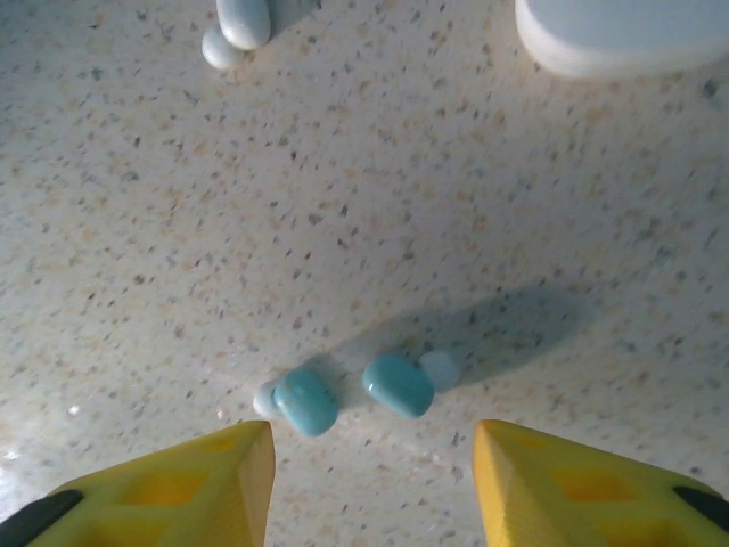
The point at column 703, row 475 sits 4.7 in from the camera.
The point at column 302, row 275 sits 5.6 in from the camera.
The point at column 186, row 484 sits 2.8 in from the camera.
